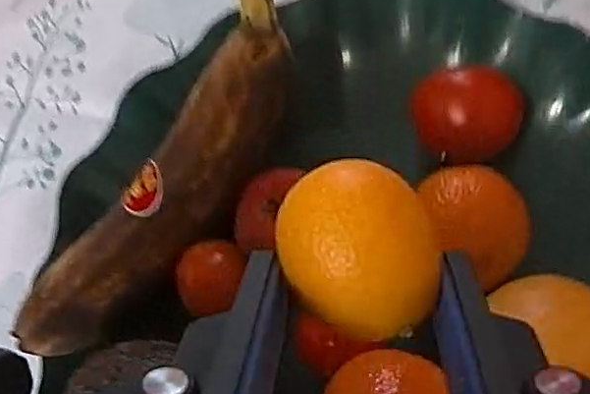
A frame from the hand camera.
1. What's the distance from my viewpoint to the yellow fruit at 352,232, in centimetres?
10.7 cm
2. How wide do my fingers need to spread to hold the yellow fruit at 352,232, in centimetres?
2.9 cm
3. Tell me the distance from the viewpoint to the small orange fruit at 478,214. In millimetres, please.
163 mm
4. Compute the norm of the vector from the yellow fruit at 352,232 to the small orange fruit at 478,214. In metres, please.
0.067 m
